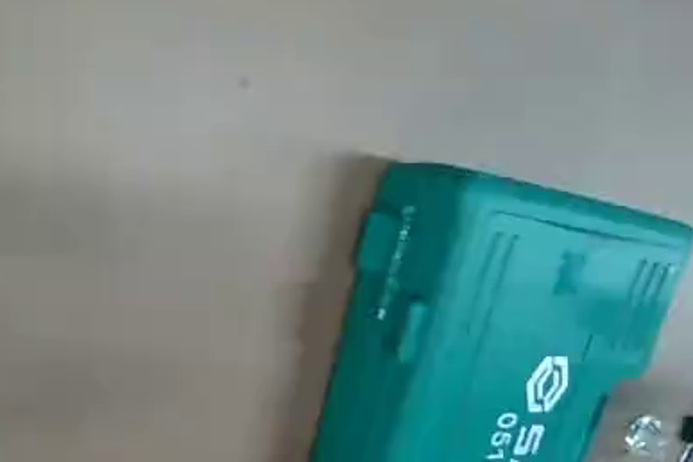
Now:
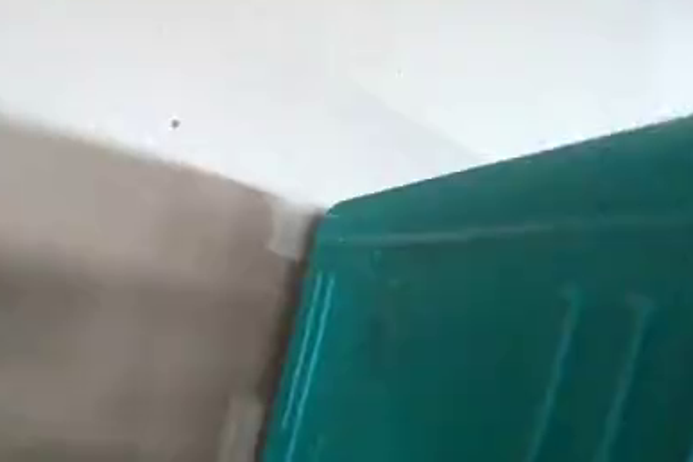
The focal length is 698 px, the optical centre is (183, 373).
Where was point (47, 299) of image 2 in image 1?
[148, 217]
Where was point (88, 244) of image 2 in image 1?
[175, 177]
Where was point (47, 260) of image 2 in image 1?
[147, 189]
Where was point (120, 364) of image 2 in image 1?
[200, 263]
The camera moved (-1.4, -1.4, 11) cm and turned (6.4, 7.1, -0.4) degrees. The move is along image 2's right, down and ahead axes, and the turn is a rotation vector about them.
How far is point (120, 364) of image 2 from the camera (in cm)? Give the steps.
In image 1: (200, 263)
Lens distortion: small
With the camera's turn undone = (200, 263) rotated by (-6.4, -7.1, 0.4) degrees = (114, 341)
Parallax in y = 341 - 364 = -23 px
Pixels from centre = 341 - 373 = -32 px
Depth = (focal length × move down - pixels from centre × move ahead) / parallax = (698 × (-1.4) - (-32) × 11) / (-23) = (-977.2 - (-352)) / (-23) = -625.2 / (-23) = 27.2 cm
